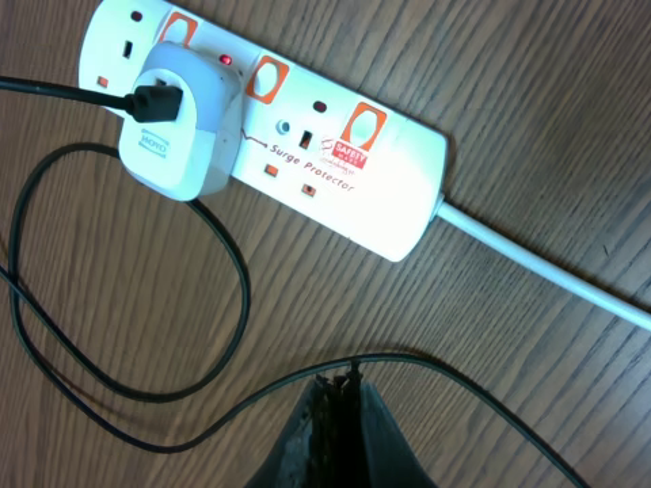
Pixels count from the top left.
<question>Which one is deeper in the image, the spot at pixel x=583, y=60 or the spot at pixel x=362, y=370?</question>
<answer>The farther one is the spot at pixel x=362, y=370.</answer>
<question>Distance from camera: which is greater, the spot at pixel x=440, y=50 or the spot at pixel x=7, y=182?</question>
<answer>Probably the spot at pixel x=7, y=182.</answer>
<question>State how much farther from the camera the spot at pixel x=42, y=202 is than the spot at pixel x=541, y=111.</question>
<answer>It's 111 mm farther away.</answer>
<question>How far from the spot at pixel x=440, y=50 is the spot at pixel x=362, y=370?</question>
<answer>~185 mm</answer>
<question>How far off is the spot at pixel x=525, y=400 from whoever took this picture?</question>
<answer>The spot at pixel x=525, y=400 sits about 244 mm away.</answer>
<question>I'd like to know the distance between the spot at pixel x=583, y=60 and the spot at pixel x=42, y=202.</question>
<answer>It comes to 342 mm.</answer>
